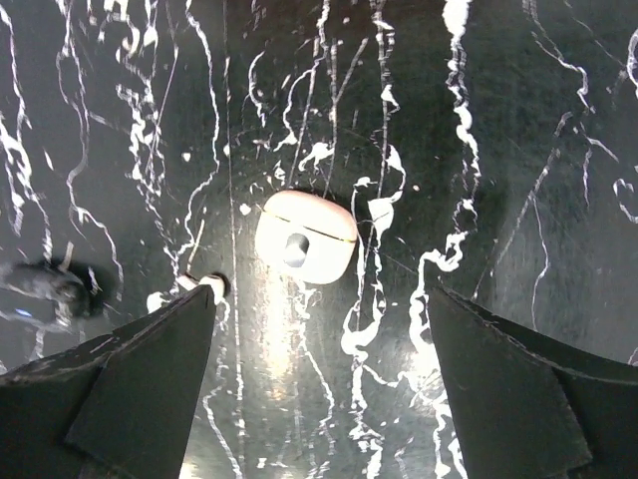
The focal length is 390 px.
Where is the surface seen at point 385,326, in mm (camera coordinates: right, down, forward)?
(36, 48, 225)

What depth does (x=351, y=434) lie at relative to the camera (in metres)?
0.239

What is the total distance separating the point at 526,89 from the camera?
0.193 metres

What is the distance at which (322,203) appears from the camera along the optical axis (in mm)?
204

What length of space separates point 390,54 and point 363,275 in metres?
0.120

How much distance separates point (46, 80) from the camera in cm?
25.0

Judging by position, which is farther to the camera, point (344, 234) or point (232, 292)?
point (232, 292)

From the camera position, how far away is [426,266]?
0.706 ft

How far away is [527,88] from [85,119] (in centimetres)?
26.0

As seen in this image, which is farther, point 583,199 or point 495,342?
point 583,199

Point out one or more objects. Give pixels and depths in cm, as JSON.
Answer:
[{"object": "charging case", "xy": [306, 237], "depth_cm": 20.2}]

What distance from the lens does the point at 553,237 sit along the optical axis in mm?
199

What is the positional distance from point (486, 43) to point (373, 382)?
19.3cm

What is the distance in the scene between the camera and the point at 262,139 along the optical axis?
0.225 meters

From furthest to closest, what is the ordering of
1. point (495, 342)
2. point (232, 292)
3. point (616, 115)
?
1. point (232, 292)
2. point (616, 115)
3. point (495, 342)

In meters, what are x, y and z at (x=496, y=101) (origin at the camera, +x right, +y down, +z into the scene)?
(0.088, -0.072, 0.196)

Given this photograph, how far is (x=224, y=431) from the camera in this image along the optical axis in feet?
0.846

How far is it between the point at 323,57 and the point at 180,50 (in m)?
0.086
